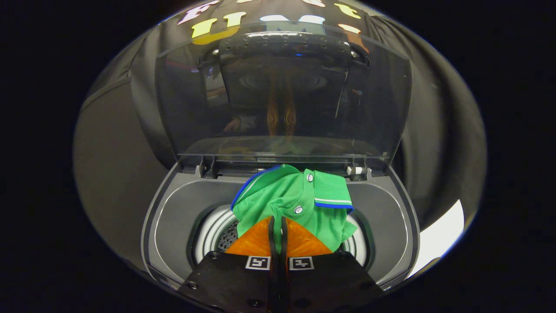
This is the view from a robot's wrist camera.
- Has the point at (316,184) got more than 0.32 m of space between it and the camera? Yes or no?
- no
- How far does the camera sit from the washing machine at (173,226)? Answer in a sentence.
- It's roughly 0.135 m from the lens.
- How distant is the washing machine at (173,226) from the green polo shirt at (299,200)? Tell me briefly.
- Just about 0.179 m.
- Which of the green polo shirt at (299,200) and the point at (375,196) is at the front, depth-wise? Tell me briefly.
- The green polo shirt at (299,200), it seems.
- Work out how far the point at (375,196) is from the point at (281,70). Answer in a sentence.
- I get 0.217 m.
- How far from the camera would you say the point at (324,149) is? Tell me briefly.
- Maybe 0.174 m.
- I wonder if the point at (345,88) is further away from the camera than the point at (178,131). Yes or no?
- no
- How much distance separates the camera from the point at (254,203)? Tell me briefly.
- Maybe 0.145 m.
